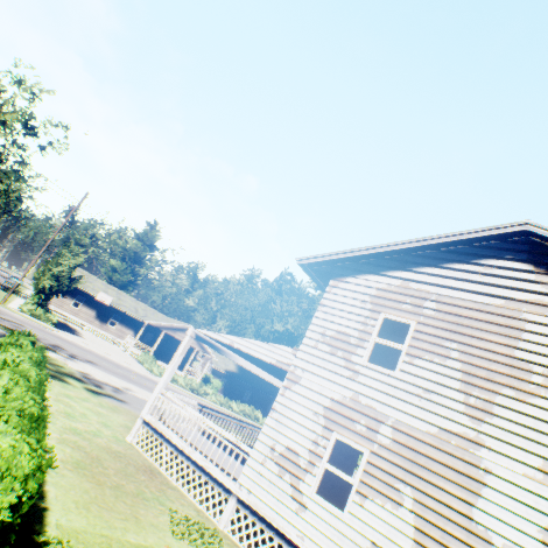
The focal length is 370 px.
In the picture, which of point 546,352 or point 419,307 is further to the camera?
point 419,307

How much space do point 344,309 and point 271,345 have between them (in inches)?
107

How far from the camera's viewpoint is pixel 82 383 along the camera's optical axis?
18678 mm

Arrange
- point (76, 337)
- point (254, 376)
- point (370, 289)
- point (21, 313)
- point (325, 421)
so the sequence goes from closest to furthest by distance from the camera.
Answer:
point (325, 421), point (370, 289), point (21, 313), point (76, 337), point (254, 376)

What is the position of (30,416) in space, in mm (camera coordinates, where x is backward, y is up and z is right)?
(-5743, -2142, -3646)

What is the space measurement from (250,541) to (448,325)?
24.5 feet

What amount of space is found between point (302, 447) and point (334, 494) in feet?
20.8

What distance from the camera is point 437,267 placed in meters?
10.7

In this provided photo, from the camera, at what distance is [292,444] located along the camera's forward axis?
10349mm

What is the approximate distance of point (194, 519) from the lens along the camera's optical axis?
9.95 meters

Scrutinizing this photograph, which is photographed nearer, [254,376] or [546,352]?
[546,352]

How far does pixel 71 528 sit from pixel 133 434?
6.88m

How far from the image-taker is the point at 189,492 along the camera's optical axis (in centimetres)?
1166

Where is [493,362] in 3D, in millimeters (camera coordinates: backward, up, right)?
(-8788, -2061, 5158)

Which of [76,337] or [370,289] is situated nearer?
[370,289]

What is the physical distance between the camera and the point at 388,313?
424 inches

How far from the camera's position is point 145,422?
13686mm

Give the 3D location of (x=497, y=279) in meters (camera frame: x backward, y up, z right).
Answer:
(-9.66, -0.14, 5.82)

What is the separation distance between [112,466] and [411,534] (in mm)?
7718

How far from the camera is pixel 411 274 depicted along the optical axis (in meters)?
11.0

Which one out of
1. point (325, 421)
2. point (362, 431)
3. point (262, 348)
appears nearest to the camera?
point (362, 431)

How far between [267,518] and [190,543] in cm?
201

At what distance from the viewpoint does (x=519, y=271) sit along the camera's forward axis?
9473mm
